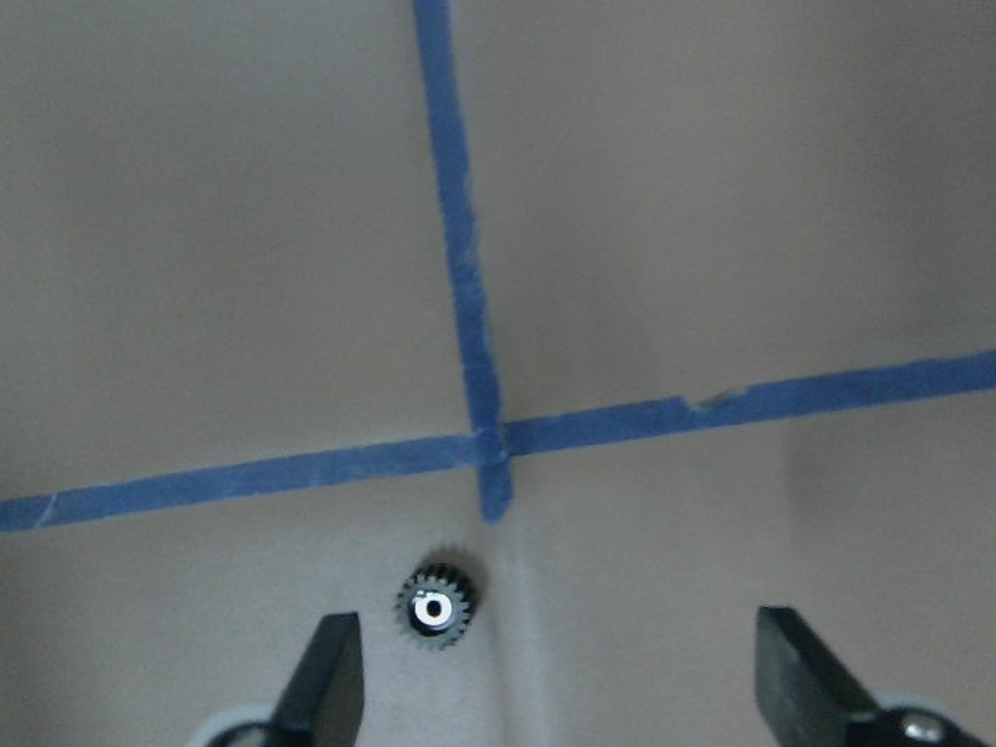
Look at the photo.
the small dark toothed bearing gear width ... 21mm
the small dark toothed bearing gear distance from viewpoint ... 207mm
